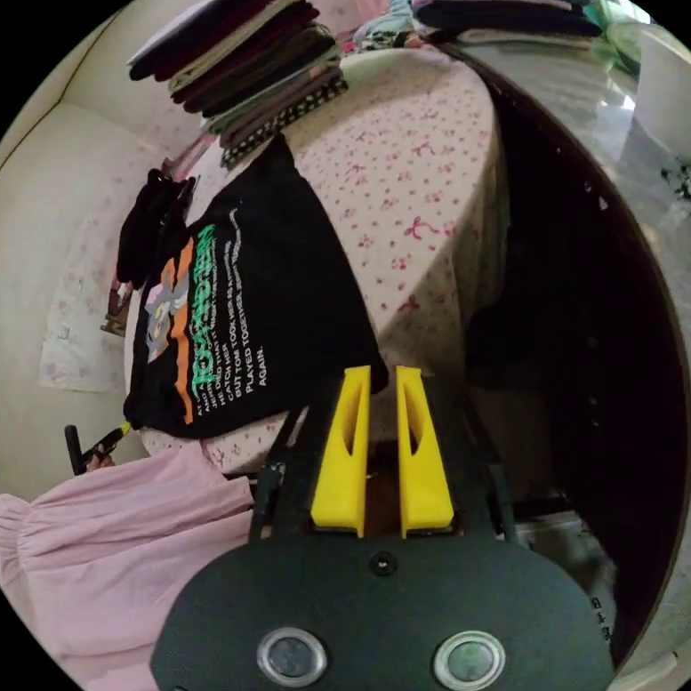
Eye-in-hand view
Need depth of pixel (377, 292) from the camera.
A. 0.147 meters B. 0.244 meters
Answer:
B.
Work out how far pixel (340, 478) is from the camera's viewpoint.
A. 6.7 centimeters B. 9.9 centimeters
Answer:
A.
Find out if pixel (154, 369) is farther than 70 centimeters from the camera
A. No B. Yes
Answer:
A.
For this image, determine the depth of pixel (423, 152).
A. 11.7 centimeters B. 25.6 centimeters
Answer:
B.
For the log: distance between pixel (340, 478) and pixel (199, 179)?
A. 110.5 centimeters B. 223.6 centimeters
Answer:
A.
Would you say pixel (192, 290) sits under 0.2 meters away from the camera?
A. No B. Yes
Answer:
A.
